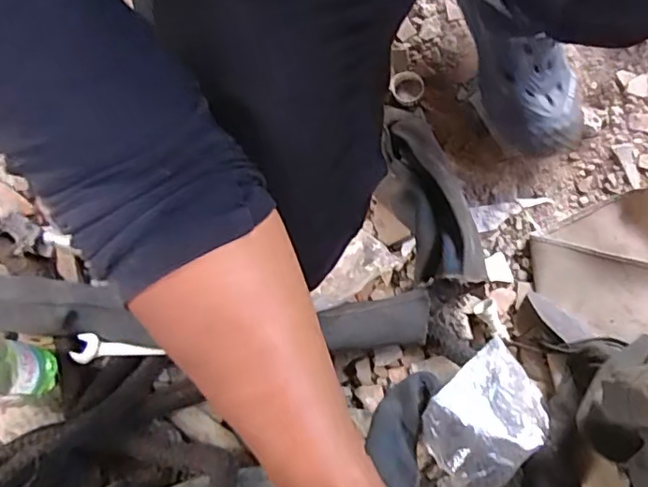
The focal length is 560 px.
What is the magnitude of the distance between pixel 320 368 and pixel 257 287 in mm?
57

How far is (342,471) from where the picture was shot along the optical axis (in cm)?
29.7

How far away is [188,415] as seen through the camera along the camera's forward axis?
2.219 ft

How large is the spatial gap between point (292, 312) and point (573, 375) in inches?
15.70

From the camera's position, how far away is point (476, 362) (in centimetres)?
55.8

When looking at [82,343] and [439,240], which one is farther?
[82,343]

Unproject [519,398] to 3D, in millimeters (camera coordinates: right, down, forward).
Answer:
(195, 153, 544)

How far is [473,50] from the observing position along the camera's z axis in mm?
699

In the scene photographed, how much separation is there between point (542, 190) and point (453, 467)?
340mm

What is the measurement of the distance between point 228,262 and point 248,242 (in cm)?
1.5

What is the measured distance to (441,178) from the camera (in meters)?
0.626

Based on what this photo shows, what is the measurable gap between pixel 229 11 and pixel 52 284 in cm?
46.8

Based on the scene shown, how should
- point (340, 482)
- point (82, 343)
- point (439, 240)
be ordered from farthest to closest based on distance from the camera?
1. point (82, 343)
2. point (439, 240)
3. point (340, 482)

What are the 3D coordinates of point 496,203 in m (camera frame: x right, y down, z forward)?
(0.210, -0.048, 0.652)

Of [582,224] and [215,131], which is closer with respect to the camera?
[215,131]

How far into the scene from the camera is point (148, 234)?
0.967ft

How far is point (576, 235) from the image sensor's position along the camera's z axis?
2.050ft

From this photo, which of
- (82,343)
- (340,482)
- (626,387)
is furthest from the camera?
(82,343)

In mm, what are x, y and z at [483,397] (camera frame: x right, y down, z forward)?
(155, 147, 531)

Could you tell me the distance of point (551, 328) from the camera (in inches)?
23.42

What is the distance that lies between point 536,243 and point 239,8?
0.438m

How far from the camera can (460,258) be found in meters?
0.598

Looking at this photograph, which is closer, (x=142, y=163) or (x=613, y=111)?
(x=142, y=163)
